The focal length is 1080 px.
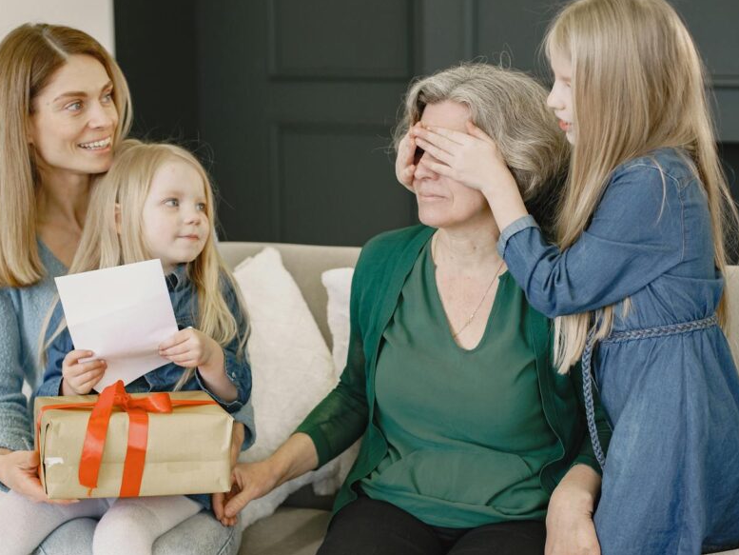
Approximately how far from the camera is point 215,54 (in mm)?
4699

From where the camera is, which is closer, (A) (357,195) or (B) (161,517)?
(B) (161,517)

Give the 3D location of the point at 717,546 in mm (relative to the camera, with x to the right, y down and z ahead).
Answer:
(514, 398, 1621)

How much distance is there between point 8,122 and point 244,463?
2.39 feet

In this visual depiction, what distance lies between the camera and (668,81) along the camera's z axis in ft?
4.98

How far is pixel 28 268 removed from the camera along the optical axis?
186cm

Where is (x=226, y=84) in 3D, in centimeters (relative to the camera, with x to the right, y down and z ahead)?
(-62, -84, 470)

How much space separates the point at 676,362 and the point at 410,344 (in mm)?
457

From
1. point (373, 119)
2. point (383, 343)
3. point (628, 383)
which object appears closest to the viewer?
point (628, 383)

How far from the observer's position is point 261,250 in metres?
2.34

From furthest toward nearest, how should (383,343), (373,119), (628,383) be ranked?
(373,119), (383,343), (628,383)

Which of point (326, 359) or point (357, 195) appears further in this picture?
point (357, 195)

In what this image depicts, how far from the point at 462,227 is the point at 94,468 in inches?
27.3

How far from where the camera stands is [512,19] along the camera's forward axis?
390 cm

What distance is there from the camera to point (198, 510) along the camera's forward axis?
69.2 inches

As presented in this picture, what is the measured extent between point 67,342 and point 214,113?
3068mm

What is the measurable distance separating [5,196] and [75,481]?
60cm

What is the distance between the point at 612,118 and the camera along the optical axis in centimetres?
152

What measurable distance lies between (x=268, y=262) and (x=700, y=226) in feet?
3.23

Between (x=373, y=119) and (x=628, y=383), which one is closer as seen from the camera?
(x=628, y=383)

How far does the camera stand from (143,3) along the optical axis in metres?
4.36

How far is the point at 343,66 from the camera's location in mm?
4487

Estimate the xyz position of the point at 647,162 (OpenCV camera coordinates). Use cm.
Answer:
(38, -16, 151)
